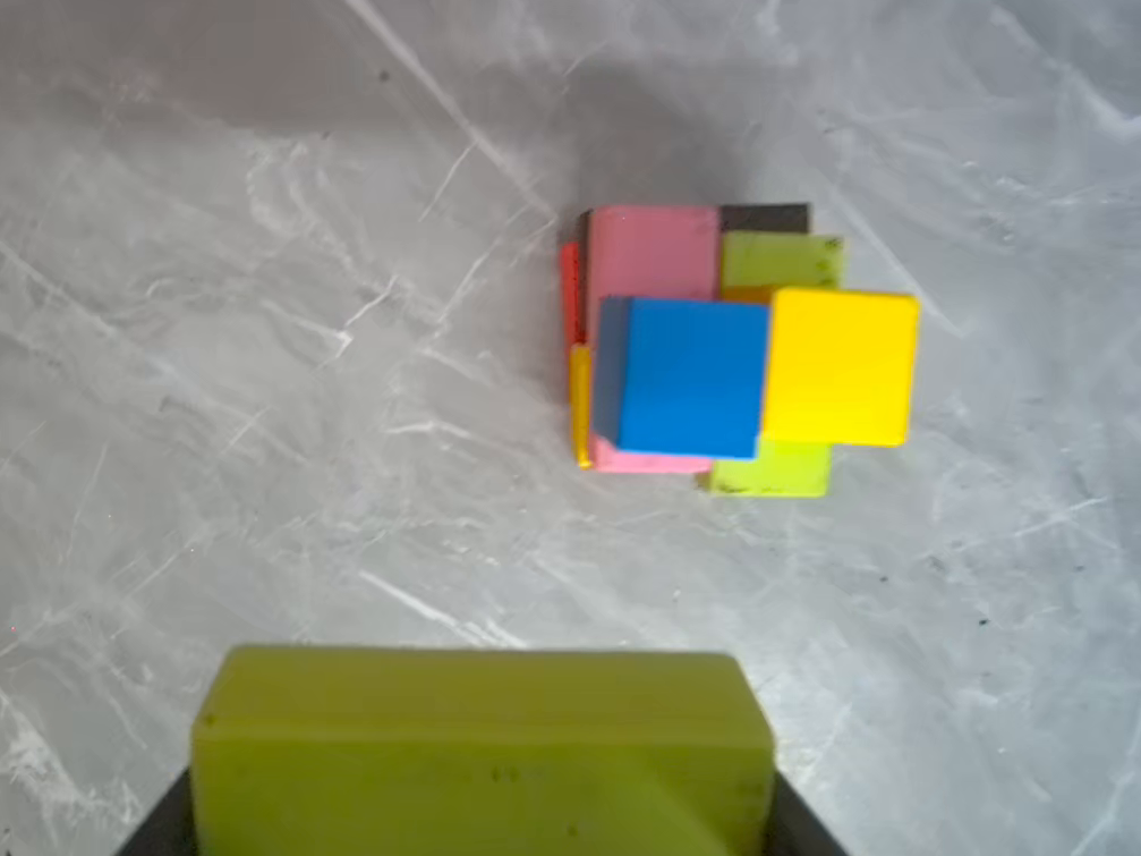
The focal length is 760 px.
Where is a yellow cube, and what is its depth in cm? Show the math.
Location: (843, 335)
Endpoints: (767, 362), (912, 374)
Size in the image = sqrt((912 - 767)^2 + (374 - 362)^2) = 145 px
Actual size: about 3.0 cm
Depth = focal length * actual size / size in the image = 760 * 3.0 / 145 = 15.7 cm
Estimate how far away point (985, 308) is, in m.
0.23
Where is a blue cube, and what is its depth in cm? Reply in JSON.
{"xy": [678, 382], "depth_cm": 15.4}
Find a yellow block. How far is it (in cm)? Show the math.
Location: (451, 807)
Endpoints: (195, 806), (768, 810)
Size in the image = sqrt((768 - 195)^2 + (810 - 806)^2) = 573 px
Actual size: about 6.1 cm
Depth = focal length * actual size / size in the image = 760 * 6.1 / 573 = 8.1 cm
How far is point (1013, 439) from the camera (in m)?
0.24
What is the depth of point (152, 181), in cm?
22.0
